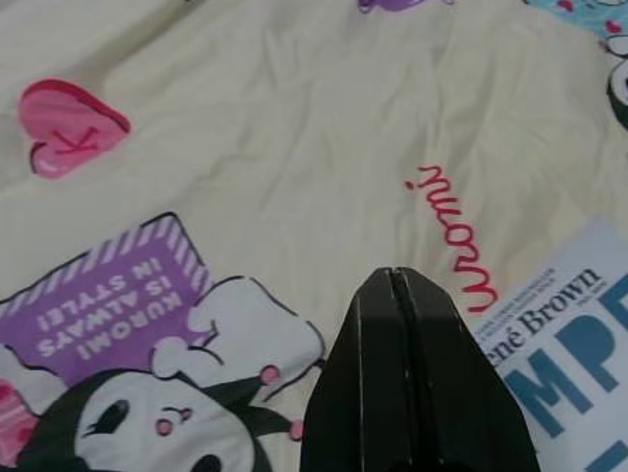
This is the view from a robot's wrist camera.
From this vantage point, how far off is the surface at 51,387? 0.329 m
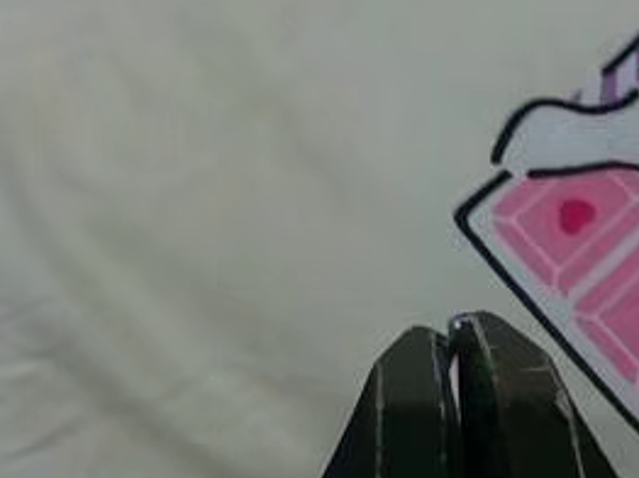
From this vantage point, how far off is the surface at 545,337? 0.218 m
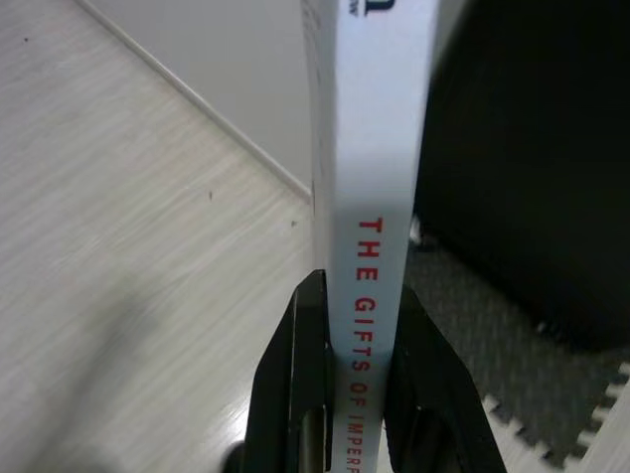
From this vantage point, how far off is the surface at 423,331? 0.078 m
